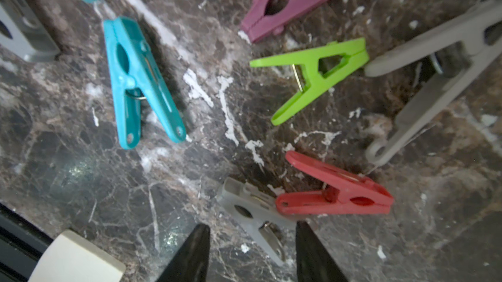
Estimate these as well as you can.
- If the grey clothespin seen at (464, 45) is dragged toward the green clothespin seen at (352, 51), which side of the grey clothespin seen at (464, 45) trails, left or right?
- right
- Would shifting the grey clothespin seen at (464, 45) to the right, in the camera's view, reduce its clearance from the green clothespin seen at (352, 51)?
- no
